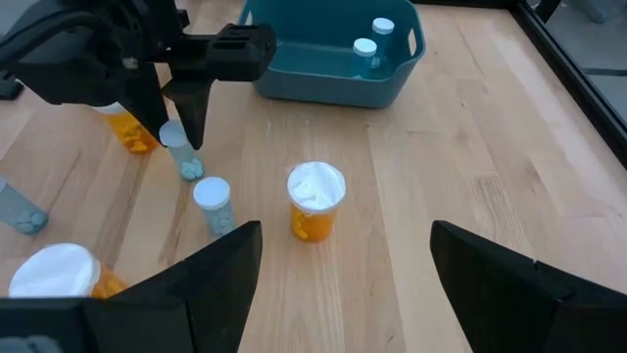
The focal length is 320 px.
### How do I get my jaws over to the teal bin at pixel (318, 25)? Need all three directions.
0.6 cm to the left, then 9.8 cm up, then 37.7 cm forward

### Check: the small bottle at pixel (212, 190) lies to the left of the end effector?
Yes

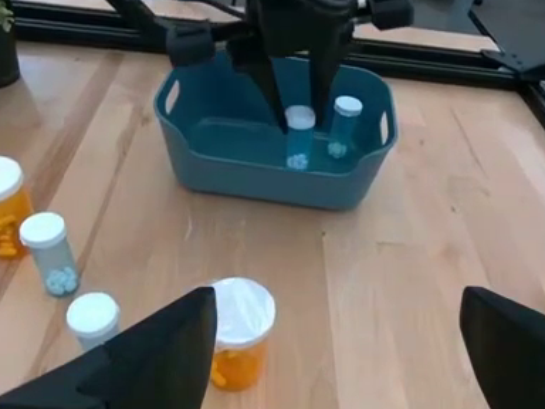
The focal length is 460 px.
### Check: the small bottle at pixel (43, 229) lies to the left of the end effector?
Yes

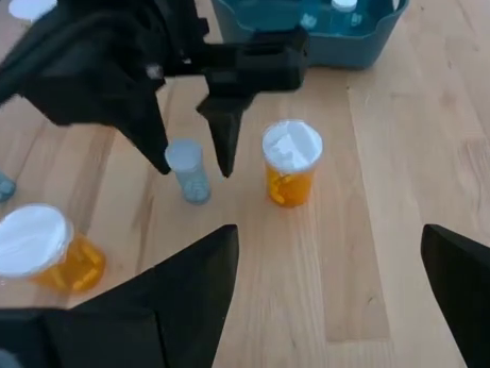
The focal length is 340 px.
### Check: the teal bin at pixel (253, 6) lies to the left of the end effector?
Yes

